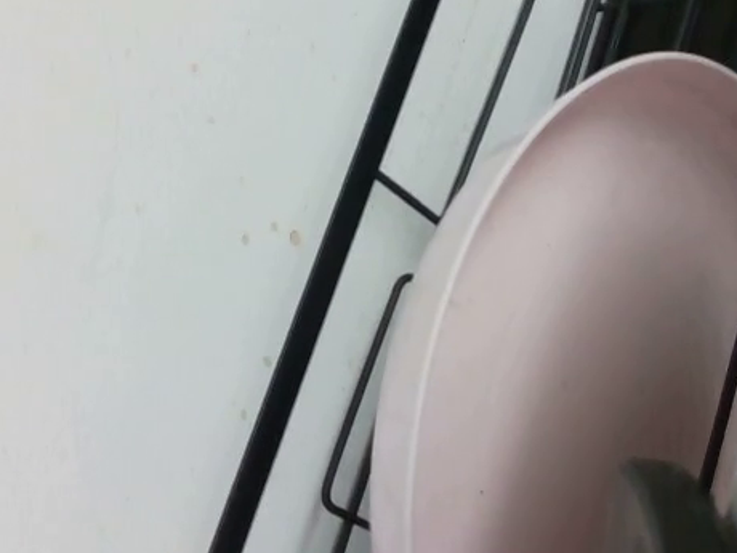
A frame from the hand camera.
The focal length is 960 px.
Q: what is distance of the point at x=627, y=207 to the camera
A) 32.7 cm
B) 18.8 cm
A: A) 32.7 cm
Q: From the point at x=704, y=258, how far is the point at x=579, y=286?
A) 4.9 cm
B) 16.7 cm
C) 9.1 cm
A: A) 4.9 cm
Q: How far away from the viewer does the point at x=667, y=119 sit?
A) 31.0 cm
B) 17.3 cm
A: A) 31.0 cm
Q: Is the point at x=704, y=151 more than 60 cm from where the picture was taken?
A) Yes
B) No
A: B) No
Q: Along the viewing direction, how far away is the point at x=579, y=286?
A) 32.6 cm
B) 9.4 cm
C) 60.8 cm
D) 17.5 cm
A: A) 32.6 cm
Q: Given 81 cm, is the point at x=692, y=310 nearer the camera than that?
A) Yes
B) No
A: A) Yes
